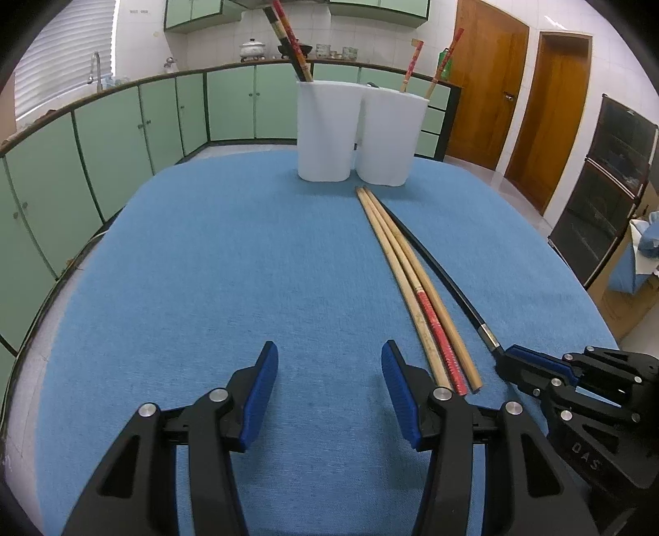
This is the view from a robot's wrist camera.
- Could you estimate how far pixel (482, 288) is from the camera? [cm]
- The distance between the lens and pixel (482, 288) is 18.9 cm.
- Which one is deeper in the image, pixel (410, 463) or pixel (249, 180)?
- Of pixel (249, 180) and pixel (410, 463), the one farther from the camera is pixel (249, 180).
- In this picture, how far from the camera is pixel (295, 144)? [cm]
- Relative to the camera, pixel (295, 144) sits at a depth of 192.3 cm.
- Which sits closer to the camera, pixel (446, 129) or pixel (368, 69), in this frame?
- In the comparison between pixel (446, 129) and pixel (368, 69), the closer to the camera is pixel (368, 69).
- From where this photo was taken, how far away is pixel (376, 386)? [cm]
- Relative to the camera, pixel (376, 386) sits at a depth of 12.9 cm.
